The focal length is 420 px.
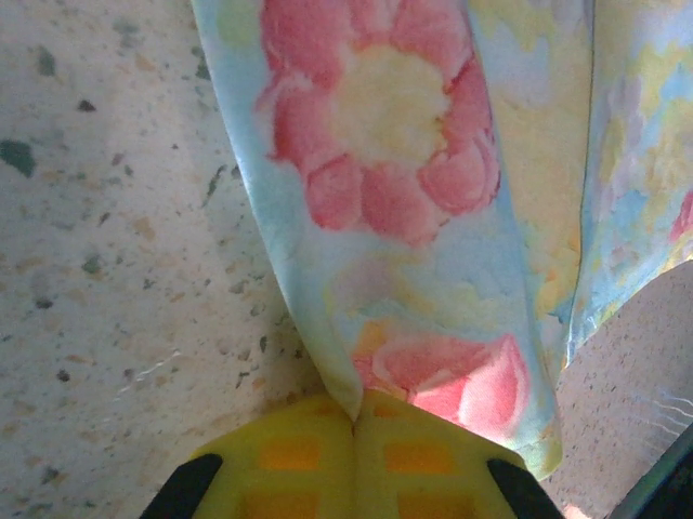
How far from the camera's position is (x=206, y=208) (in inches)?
2.61

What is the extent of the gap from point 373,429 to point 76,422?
0.04m

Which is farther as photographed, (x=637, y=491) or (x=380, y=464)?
(x=637, y=491)

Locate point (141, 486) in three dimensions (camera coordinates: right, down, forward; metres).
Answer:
(-0.034, 0.038, 0.069)

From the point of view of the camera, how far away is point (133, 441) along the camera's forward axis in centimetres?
6.7

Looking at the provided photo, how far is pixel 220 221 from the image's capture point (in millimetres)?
68

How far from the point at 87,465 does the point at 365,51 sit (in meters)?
0.08

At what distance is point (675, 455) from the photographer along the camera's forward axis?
357 millimetres

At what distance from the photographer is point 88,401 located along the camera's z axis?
2.42 inches

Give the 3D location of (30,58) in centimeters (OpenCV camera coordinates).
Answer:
(-3.8, -2.4, 5.0)

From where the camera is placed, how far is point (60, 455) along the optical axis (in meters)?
0.06

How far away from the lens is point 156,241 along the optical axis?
0.06 meters

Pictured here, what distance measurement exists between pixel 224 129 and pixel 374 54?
33mm

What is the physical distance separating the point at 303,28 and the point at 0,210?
0.05 meters

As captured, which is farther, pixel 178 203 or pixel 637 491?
pixel 637 491

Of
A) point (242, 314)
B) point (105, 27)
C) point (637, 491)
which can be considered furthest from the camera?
point (637, 491)

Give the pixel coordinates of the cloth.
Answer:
(391, 195)

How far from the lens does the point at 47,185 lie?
53 millimetres
